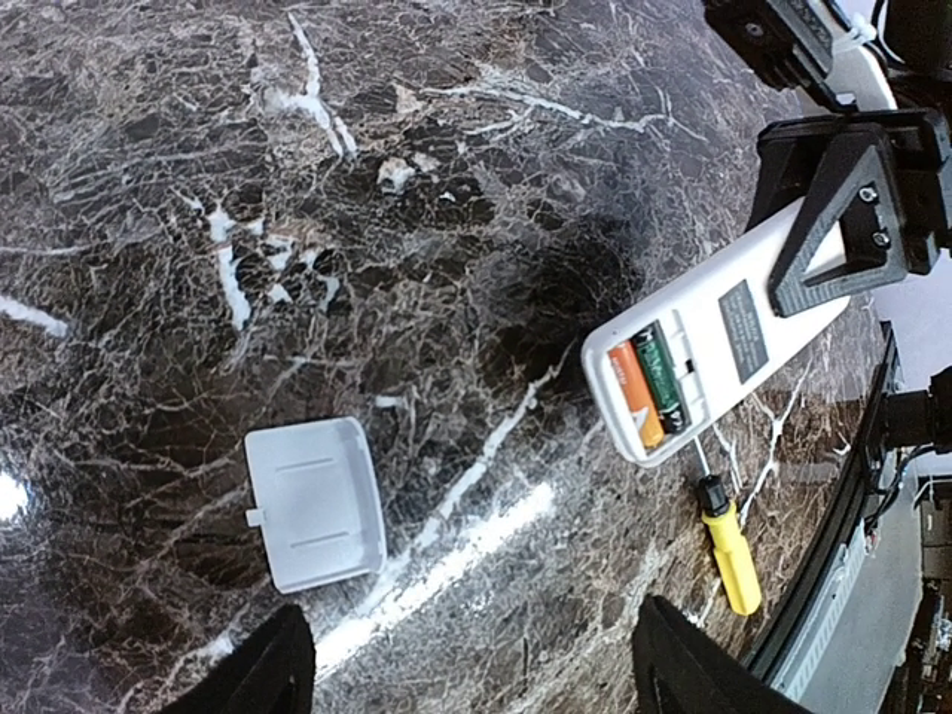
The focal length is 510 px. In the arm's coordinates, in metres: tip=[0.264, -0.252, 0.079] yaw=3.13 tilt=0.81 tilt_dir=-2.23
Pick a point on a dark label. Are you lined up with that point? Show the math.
Dark label: at (738, 311)
Going straight down, the gripper lands at: (363, 571)
Offset right in the picture ≈ 0.110 m
Offset up in the picture ≈ 0.081 m
Picture right, in the arm's axes = (cos(yaw), sin(yaw)) = (cos(3.13), sin(3.13)) = (-1.000, 0.012)
Picture up, in the arm's axes = (-sin(yaw), cos(yaw)) = (-0.012, -1.000)
Move = offset right × picture right + offset up × picture up = 0.110 × (-1.000, 0.012) + 0.081 × (-0.012, -1.000) = (-0.111, -0.080) m
New position = tip + move = (0.264, -0.252) + (-0.111, -0.080) = (0.153, -0.332) m
Length of the move = √((-0.111)² + (-0.080)²) = 0.137 m
Lined up (within 0.02 m)? 0.137 ≥ 0.02, so no
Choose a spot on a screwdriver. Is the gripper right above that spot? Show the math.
Screwdriver: at (719, 512)
Going straight down, the gripper lands at: (363, 571)
Offset right in the picture ≈ 0.180 m
Offset up in the picture ≈ 0.002 m
Picture right, in the arm's axes = (cos(yaw), sin(yaw)) = (cos(3.13), sin(3.13)) = (-1.000, 0.012)
Picture up, in the arm's axes = (-sin(yaw), cos(yaw)) = (-0.012, -1.000)
Move = offset right × picture right + offset up × picture up = 0.180 × (-1.000, 0.012) + 0.002 × (-0.012, -1.000) = (-0.180, 0.000) m
New position = tip + move = (0.264, -0.252) + (-0.180, 0.000) = (0.084, -0.252) m
Length of the move = √((-0.180)² + 0.000²) = 0.180 m
Lined up (within 0.02 m)? 0.180 ≥ 0.02, so no
